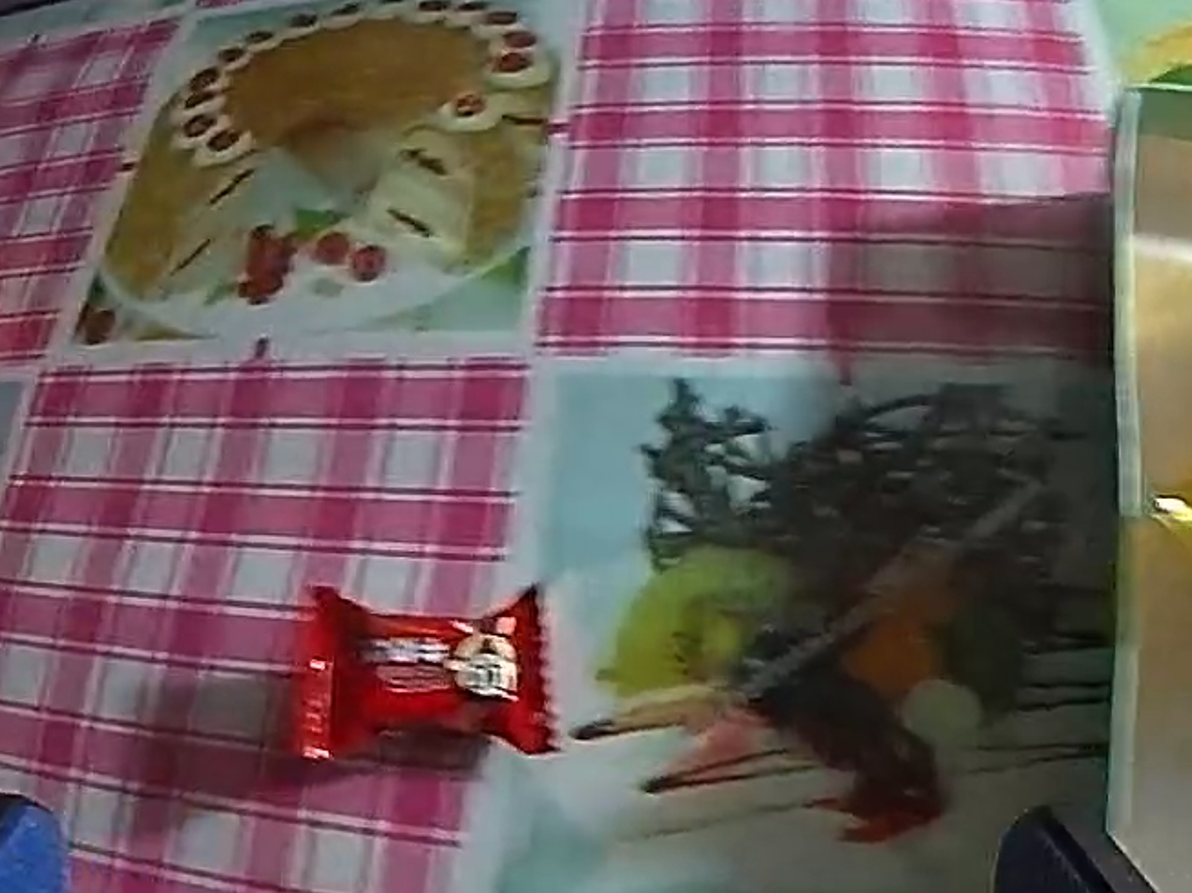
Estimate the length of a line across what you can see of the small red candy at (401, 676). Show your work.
Actual size ≈ 4.2 cm
Edge pixels: (291, 676), (546, 676)
Size in pixels = 546 - 291 = 255 px
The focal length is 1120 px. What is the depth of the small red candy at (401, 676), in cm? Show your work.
Depth = focal length × actual size / size in pixels = 1120 × 4.2 / 255 = 18.4 cm
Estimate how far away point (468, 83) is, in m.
0.264
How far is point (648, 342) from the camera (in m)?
0.219
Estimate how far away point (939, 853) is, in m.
0.166
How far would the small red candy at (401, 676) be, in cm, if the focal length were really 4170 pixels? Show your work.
Depth = focal length × actual size / size in pixels = 4170 × 4.2 / 255 = 68.7 cm
